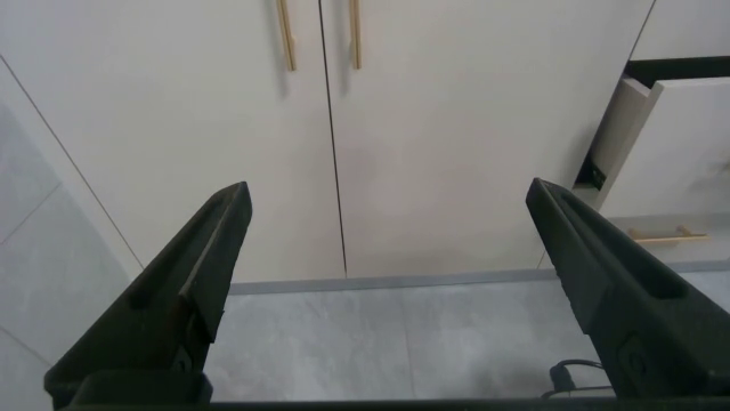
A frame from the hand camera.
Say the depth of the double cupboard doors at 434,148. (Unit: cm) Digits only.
59.4
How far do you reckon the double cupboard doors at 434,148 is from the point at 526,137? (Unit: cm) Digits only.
14.5
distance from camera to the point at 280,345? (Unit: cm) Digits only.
80.8
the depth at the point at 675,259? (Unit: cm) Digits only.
81.5
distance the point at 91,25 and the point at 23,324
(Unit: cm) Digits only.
43.5
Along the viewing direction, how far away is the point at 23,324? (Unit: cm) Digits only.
54.0
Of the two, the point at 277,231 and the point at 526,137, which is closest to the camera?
point at 526,137
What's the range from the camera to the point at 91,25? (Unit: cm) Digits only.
46.7
